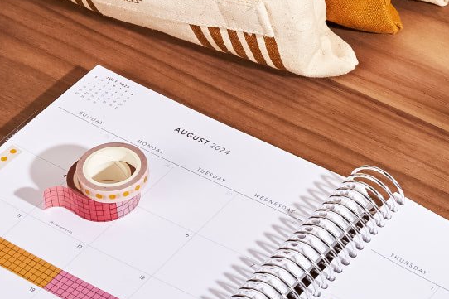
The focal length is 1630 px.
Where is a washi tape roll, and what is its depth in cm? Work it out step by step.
Location: (85, 203)
Endpoints: (44, 191), (129, 212)
Span in pixels = √((129 − 44)² + (212 − 191)²) = 88 px
Real span ≈ 4.5 cm
Distance = focal length × real span ÷ span in pixels = 1630 × 4.5 ÷ 88 = 83.4 cm
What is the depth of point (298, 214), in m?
0.84
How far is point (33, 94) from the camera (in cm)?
92.6
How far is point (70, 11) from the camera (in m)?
0.99
